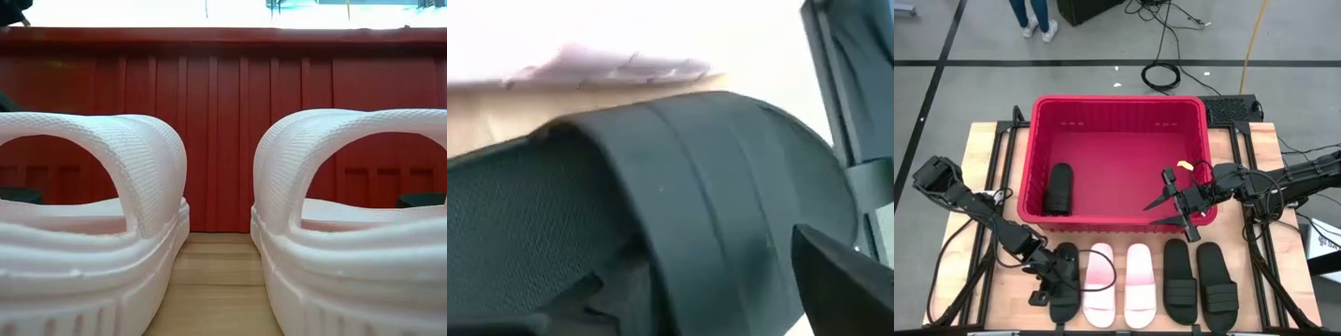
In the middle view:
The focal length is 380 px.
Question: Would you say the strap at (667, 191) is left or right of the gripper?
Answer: Compared with the jaws, the strap at (667, 191) is off to the left.

